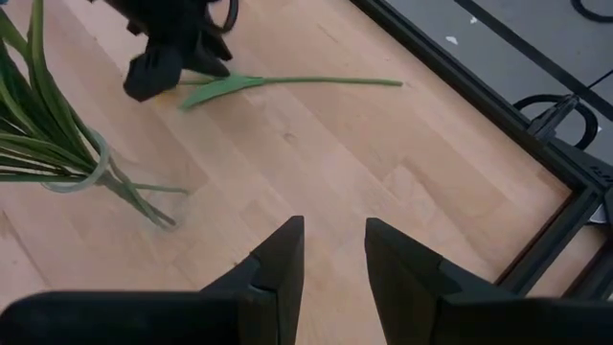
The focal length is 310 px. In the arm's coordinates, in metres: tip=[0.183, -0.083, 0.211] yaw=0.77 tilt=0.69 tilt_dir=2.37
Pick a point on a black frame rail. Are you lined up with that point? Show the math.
Black frame rail: pixel (586, 173)
Going straight down, the gripper lands at: (324, 263)
Offset right in the picture ~ 0.294 m
Offset up in the picture ~ 0.095 m
Picture right, in the arm's axes = (cos(yaw), sin(yaw)) = (cos(0.77), sin(0.77)) = (0.718, 0.696)
Picture up, in the arm's axes = (-sin(yaw), cos(yaw)) = (-0.696, 0.718)
Move = offset right * picture right + offset up * picture up = 0.294 * (0.718, 0.696) + 0.095 * (-0.696, 0.718) = (0.145, 0.273) m
Target = tip + move = (0.183, -0.083) + (0.145, 0.273) = (0.328, 0.190) m
Distance to move = sqrt(0.145**2 + 0.273**2) = 0.309 m
Lined up (within 0.02 m)? 0.309 >= 0.02, so no
